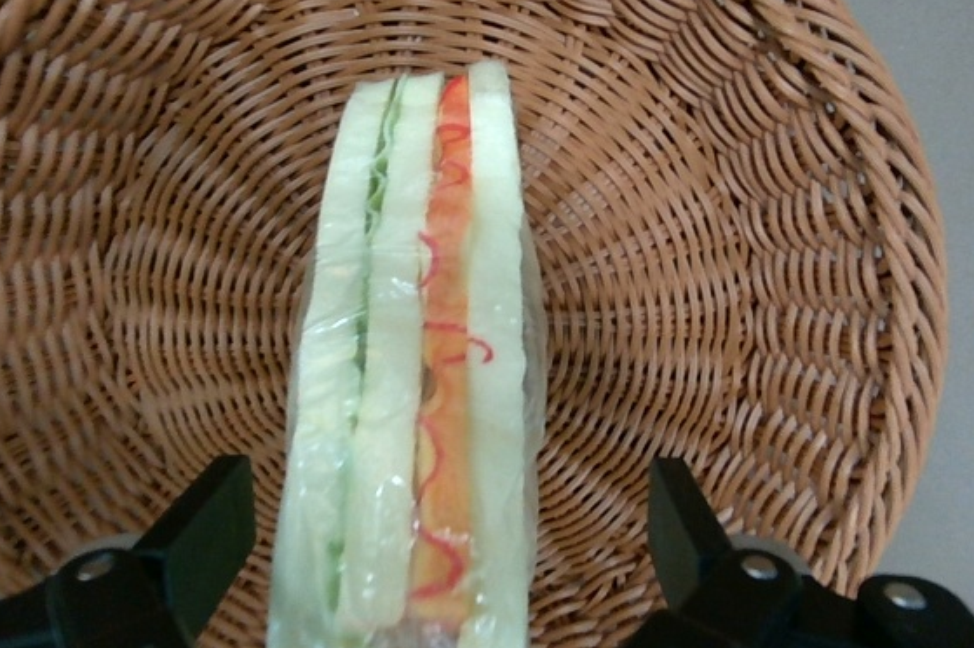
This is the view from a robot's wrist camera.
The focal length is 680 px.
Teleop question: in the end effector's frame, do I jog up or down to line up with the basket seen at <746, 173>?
up

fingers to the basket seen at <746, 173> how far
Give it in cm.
12

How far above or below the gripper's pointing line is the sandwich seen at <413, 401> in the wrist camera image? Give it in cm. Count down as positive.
-3

